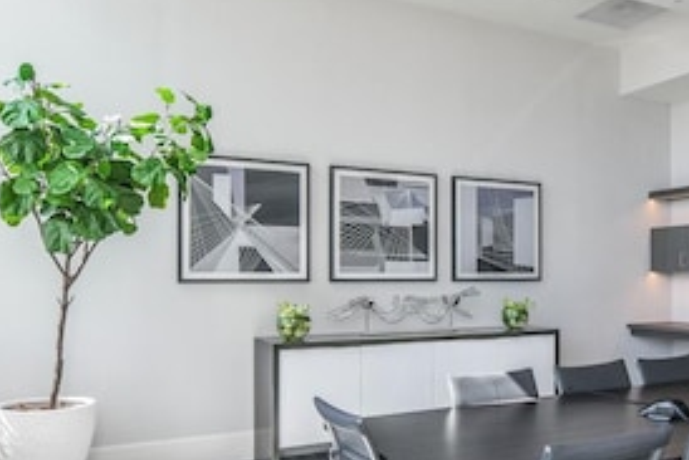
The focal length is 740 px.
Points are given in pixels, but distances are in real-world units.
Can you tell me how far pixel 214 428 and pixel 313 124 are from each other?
2.37 meters

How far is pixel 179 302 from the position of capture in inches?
217

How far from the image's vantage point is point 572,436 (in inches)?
109

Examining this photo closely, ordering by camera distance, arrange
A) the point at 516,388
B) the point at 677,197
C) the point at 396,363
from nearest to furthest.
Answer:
1. the point at 516,388
2. the point at 396,363
3. the point at 677,197

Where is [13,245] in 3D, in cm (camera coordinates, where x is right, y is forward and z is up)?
(-201, 519, -12)

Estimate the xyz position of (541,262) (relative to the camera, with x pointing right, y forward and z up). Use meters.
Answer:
(1.83, 6.60, -0.30)

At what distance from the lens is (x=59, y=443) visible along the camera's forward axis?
4.49 meters

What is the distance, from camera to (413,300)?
6.11m

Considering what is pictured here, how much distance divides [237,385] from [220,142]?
1.77m

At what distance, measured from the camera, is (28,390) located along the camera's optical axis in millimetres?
5168

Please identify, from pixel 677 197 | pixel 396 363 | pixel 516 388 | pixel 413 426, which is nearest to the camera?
pixel 413 426

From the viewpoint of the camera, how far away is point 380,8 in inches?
244

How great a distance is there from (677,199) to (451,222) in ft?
8.40

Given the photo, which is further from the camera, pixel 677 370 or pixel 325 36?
pixel 325 36

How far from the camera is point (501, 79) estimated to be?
6.59 m

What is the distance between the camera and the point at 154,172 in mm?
4478

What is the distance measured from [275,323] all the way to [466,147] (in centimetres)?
222

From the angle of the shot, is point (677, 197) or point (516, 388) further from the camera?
point (677, 197)

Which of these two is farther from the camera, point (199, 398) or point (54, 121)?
point (199, 398)

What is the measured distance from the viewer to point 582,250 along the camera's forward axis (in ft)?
22.3

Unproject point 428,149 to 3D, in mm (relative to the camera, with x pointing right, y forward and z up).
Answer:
(742, 6277, 671)

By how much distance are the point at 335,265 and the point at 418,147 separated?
124 centimetres

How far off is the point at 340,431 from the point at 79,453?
7.67ft
